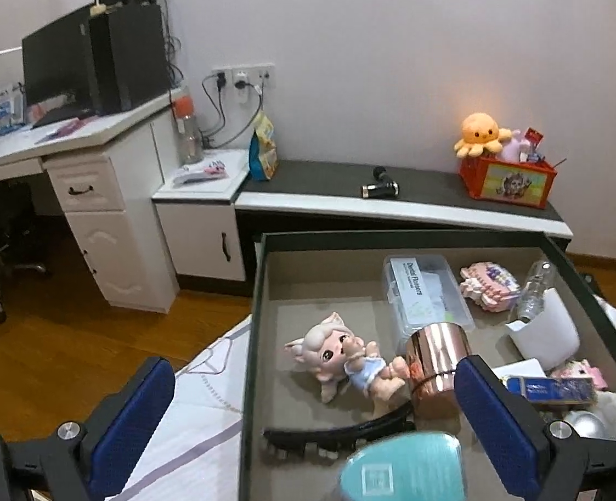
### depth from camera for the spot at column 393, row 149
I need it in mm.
~1248 mm

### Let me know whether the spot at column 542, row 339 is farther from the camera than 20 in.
no

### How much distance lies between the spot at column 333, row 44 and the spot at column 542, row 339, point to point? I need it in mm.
~1161 mm

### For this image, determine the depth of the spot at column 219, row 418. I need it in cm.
~20.8 cm

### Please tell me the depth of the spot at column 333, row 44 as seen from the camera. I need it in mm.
~1042 mm

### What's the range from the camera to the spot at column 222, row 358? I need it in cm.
~24.9 cm

